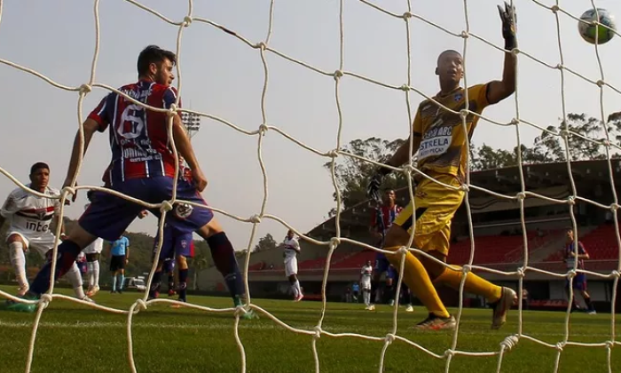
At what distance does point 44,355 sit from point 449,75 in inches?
122

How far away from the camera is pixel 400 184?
45.6 metres

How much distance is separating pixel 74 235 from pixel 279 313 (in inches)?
146

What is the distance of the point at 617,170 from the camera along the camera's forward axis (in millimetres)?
26016

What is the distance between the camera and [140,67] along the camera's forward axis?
181 inches

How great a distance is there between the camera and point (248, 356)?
10.7ft

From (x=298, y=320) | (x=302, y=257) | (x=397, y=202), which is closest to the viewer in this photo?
(x=298, y=320)

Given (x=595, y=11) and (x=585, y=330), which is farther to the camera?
(x=585, y=330)

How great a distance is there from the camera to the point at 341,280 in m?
36.0

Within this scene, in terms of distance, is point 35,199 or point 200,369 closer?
point 200,369

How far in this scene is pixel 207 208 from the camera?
2461 millimetres

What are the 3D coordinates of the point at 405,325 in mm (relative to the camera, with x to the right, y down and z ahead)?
(818, 1190, 6184)

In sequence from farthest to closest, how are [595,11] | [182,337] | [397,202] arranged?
[397,202], [595,11], [182,337]

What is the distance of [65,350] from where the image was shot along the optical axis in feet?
10.4

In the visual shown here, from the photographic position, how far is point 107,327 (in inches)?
167

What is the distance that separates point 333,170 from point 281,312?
577 cm

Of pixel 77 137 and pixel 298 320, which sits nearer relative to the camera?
pixel 77 137

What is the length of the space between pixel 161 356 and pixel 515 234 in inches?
1241

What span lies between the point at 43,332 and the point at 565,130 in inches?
121

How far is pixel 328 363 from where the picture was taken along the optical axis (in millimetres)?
3201

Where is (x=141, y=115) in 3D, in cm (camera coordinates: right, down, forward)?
(-105, -44, 446)

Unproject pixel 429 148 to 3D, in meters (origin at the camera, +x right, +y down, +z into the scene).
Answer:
(0.78, -0.25, 4.72)

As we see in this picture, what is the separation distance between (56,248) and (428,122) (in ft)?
10.8
